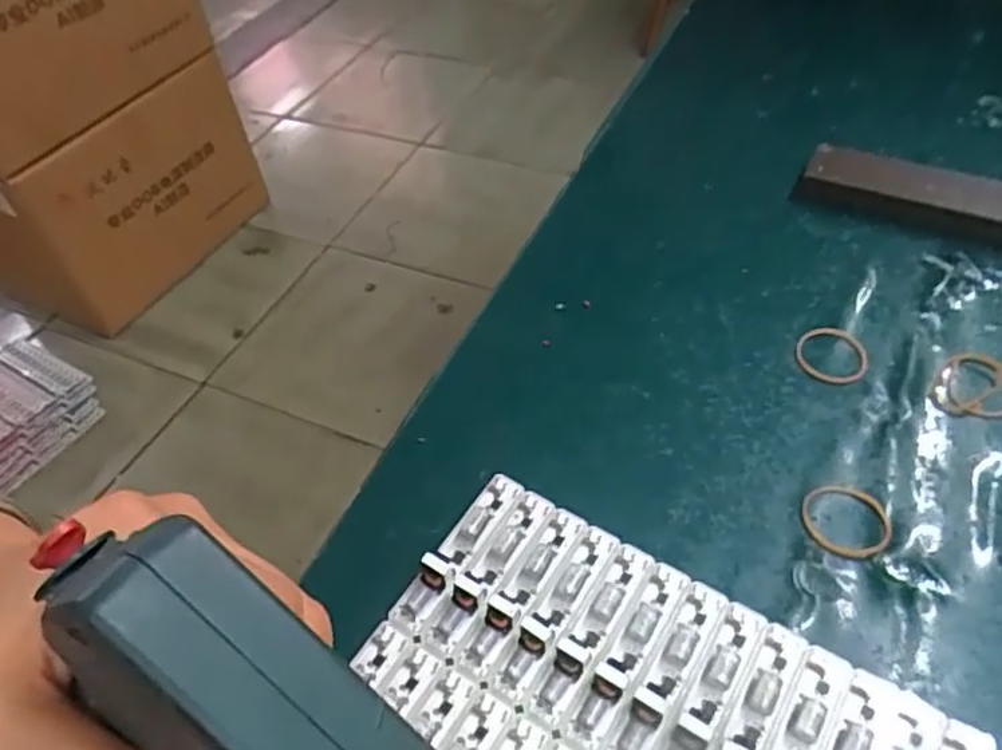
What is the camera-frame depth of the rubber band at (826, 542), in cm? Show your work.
Edges: (800, 520), (891, 520)
Physical span parallel to the image plane ≈ 3.5 cm
Span in pixels = 891 - 800 = 91 px
Focal length ≈ 760 px
Distance = focal length * physical span / span in pixels = 760 * 3.5 / 91 = 29.2 cm
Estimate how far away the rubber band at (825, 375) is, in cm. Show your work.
Edges: (793, 356), (867, 356)
Physical span parallel to the image plane ≈ 3.4 cm
Span in pixels = 867 - 793 = 74 px
Distance = focal length * physical span / span in pixels = 760 * 3.4 / 74 = 34.9 cm
